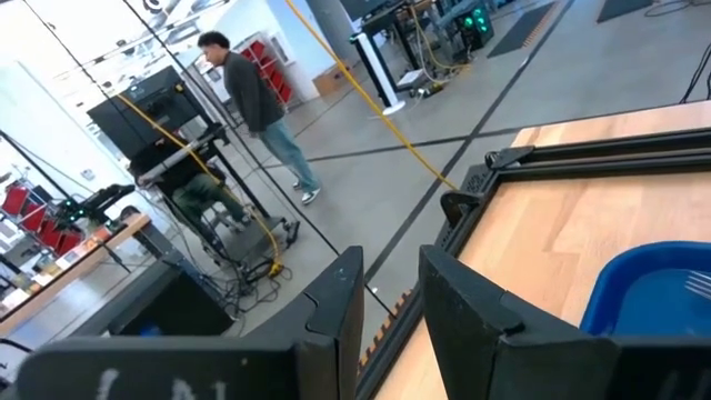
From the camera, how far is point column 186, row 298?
I'd estimate 2.13 m.
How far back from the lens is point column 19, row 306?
1.72 m or so.
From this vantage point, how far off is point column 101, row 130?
Roughly 2.13 m from the viewpoint.
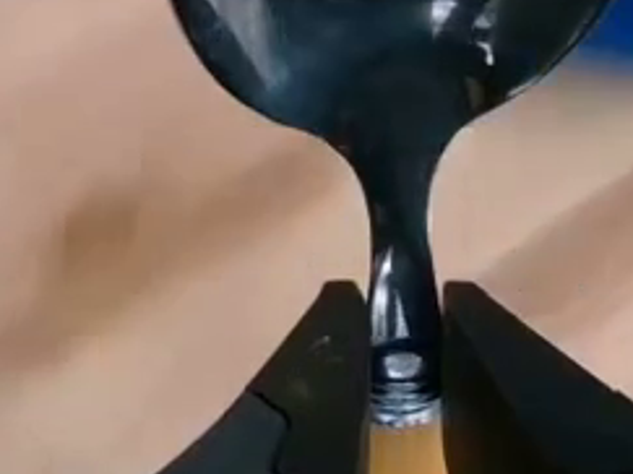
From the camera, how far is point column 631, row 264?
I'd estimate 0.20 m.
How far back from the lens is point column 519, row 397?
0.07 m or so.
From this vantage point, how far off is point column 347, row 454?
Roughly 0.07 m from the viewpoint.
